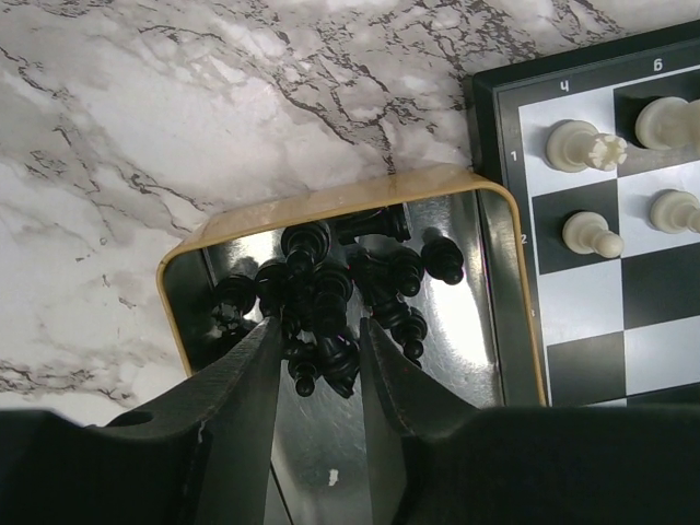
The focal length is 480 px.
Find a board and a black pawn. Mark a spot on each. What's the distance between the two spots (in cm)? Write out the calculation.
Board: pixel (667, 327), depth ≈ 19.1 cm
Black pawn: pixel (442, 256), depth ≈ 18.9 cm
Offset in the image plane ≈ 9.7 cm
Depth offset = 19.1 - 18.9 = 0.2 cm
Total distance = √(offset in the image plane² + depth offset²) = √(9.7² + 0.2²) = 9.7 cm
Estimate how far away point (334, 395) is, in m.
0.218
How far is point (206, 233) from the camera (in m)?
0.156
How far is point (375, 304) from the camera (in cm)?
19.3
